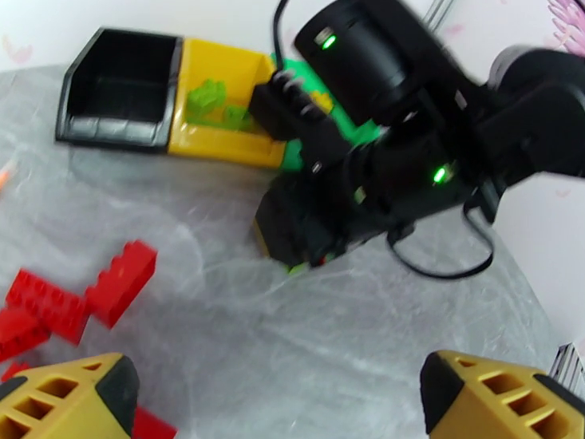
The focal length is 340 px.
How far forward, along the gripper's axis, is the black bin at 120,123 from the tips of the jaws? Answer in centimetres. Ignoring sideways offset, the black bin at 120,123 is ahead of the fingertips along the gripper's axis by 23.8 centimetres.
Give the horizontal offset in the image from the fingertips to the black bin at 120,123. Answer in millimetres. With respect to the gripper tips, the lateral displacement of the black bin at 120,123 is 156 millimetres to the left.
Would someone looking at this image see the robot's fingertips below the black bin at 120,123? Yes.
